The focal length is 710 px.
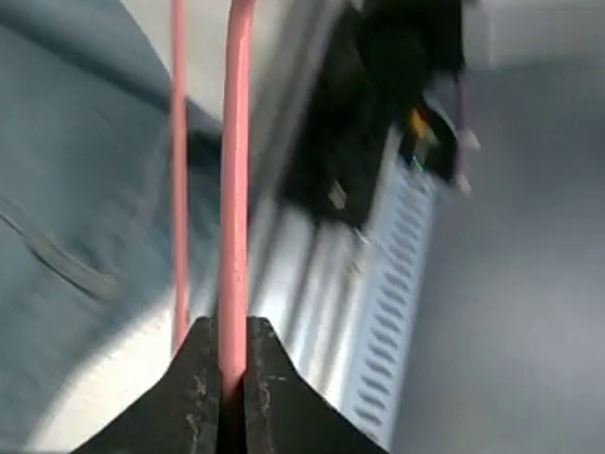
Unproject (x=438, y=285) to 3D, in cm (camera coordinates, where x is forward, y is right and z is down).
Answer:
(51.5, 9.3, 4.0)

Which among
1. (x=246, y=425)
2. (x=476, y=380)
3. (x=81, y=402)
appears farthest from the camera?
(x=476, y=380)

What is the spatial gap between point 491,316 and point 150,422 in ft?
1.53

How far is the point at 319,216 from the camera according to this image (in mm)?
490

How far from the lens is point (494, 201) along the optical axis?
574 millimetres

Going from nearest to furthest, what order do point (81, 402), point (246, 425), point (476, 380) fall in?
point (246, 425)
point (81, 402)
point (476, 380)

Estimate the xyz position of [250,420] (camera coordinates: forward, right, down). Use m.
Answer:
(0.091, -0.007, 0.024)

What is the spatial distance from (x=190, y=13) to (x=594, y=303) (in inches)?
15.12

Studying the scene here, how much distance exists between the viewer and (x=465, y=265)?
21.05 inches

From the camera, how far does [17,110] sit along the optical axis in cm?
41.3

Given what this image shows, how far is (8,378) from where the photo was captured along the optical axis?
351 mm

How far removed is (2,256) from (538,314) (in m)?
0.38

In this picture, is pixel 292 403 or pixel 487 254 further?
pixel 487 254

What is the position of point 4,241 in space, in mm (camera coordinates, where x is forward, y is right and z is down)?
(375, -164, 7)

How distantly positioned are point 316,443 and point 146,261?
34.8 centimetres

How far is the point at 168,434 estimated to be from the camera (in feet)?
0.28

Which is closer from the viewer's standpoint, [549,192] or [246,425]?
[246,425]

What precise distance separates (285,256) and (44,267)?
0.511 feet

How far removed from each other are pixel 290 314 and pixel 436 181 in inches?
6.80

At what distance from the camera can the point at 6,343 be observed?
0.35m

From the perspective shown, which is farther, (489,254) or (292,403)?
(489,254)

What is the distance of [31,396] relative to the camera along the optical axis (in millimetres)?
356

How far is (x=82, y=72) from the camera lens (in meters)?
0.45
